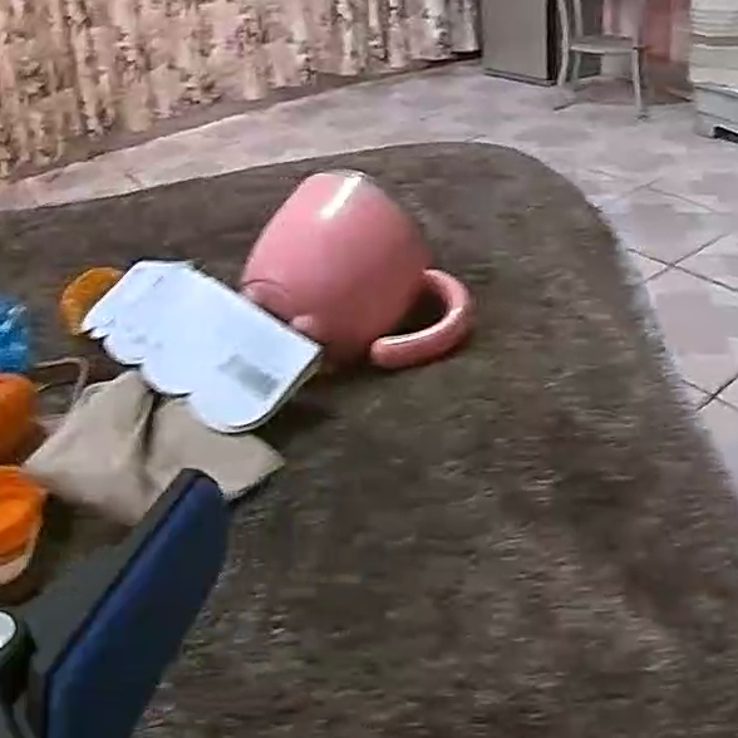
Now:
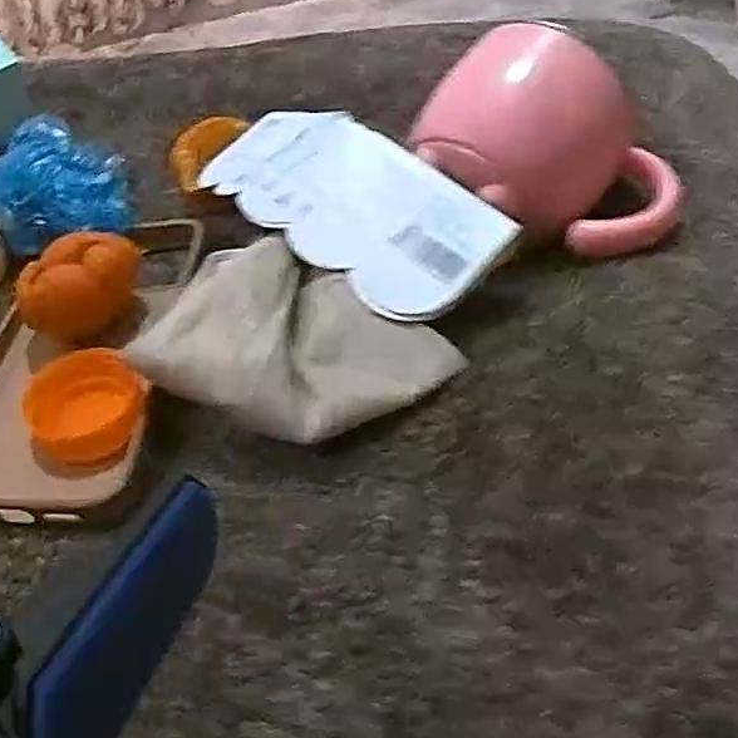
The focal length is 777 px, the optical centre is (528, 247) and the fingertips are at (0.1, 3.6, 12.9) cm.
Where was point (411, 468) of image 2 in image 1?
[241, 547]
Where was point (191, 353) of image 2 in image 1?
[69, 466]
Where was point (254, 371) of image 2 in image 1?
[113, 478]
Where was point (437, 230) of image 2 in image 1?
[255, 357]
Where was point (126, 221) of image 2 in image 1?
[26, 362]
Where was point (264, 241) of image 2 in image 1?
[125, 375]
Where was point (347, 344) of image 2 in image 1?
[184, 453]
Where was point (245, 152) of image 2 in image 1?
[116, 299]
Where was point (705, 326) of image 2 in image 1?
[481, 419]
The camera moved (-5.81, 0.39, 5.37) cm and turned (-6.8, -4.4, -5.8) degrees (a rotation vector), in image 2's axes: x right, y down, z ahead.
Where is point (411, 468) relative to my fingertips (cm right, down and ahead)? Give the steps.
In image 1: (241, 547)
Lens distortion: too large to triangulate
Depth ~ 20.7 cm
Right of the camera ~ -3.2 cm
Down from the camera ~ 6.1 cm
Offset = (right, down, depth) - fingertips = (-3.2, 6.1, 20.7) - (0.1, 3.6, 12.9) = (-3.3, 2.5, 7.8) cm
Would closing now pinch that exact spot? no
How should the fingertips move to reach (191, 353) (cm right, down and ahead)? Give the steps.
In image 1: (69, 466)
Lens distortion: too large to triangulate
Depth ~ 20.3 cm
Right of the camera ~ -9.5 cm
Down from the camera ~ 3.0 cm
Offset = (right, down, depth) - fingertips = (-9.5, 3.0, 20.3) - (0.1, 3.6, 12.9) = (-9.6, -0.6, 7.4) cm
Would closing now pinch that exact spot? no
